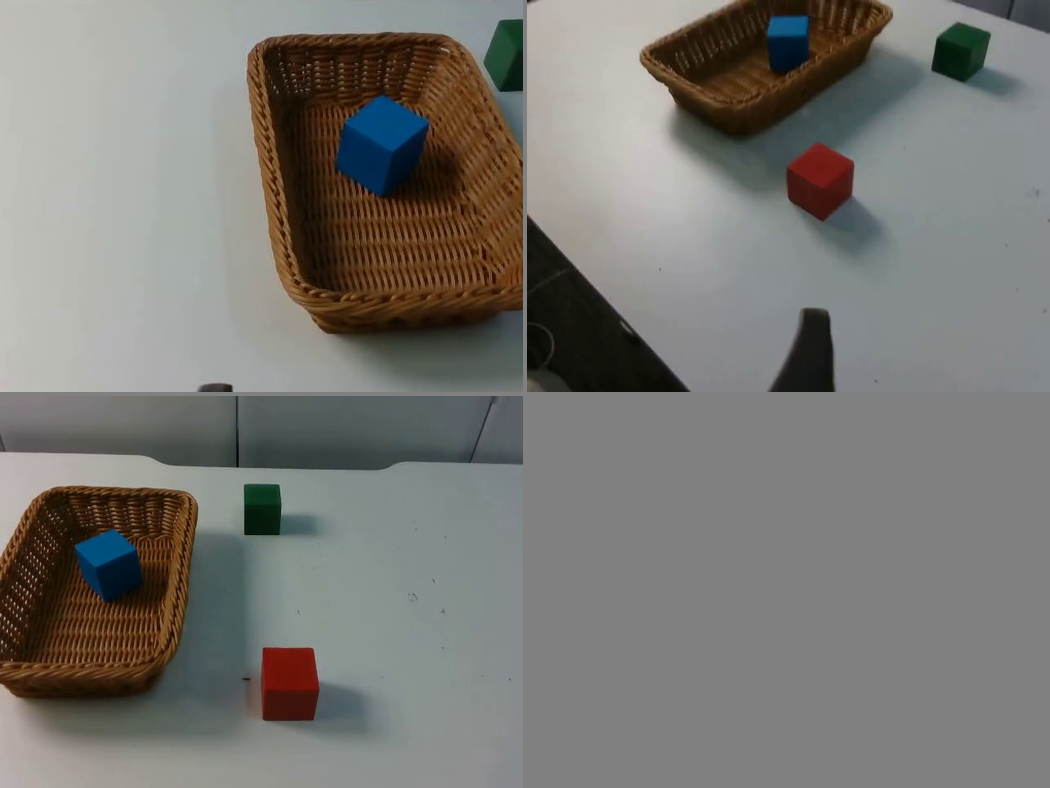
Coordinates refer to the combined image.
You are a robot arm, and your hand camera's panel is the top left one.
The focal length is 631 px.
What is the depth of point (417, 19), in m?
0.730
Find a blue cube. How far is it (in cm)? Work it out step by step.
Pixel: (381, 144)
Edge pixels: (357, 183), (403, 105)
Size in the image = √((403 − 357)² + (183 − 105)²) = 91 px
Real size ≈ 7.3 cm
Distance from the camera = focal length × real size ÷ size in the image = 631 × 7.3 ÷ 91 = 50.6 cm
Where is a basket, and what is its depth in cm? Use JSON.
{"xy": [399, 184], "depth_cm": 54.4}
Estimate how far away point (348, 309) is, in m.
0.395
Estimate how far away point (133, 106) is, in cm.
62.0
